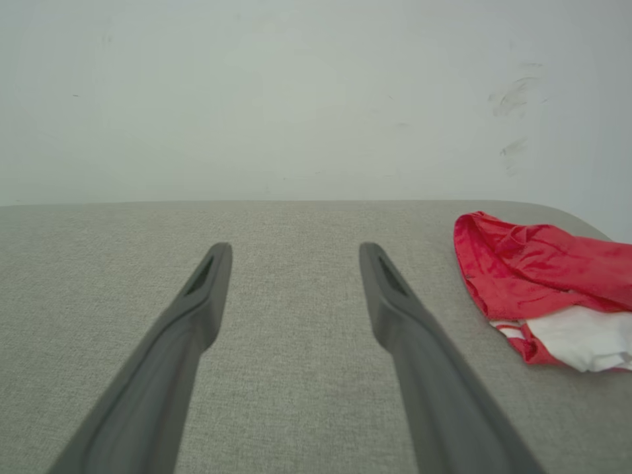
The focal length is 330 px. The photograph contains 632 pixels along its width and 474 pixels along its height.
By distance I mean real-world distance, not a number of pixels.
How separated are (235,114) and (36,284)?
447mm

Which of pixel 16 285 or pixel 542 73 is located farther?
pixel 542 73

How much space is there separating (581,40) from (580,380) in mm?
578

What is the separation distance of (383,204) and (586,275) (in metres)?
0.248

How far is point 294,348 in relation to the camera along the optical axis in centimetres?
24.1

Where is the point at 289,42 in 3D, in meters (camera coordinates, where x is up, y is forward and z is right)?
(0.342, 0.560, -0.047)

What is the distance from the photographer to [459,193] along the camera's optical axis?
2.216ft

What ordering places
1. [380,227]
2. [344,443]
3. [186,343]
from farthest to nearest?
[380,227], [344,443], [186,343]

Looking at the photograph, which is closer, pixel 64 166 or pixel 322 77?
pixel 322 77

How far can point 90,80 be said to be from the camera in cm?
60.5

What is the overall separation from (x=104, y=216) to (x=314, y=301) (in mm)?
371

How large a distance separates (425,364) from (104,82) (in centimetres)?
77.3

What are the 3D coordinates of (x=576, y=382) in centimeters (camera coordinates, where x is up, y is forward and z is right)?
(-9.7, 22.3, 17.4)

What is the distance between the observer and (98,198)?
73.1 cm

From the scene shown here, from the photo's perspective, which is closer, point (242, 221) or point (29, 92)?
point (242, 221)

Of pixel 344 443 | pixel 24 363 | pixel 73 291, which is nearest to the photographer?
pixel 344 443

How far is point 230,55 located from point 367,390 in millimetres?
592

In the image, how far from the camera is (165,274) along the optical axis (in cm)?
31.9

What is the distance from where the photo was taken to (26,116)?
64.6 centimetres

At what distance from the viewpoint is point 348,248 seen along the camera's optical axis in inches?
13.98

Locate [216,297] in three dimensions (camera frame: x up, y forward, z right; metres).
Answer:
(-0.016, 0.086, -0.027)

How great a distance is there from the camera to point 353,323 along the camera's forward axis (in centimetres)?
26.1

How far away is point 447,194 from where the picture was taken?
0.678m
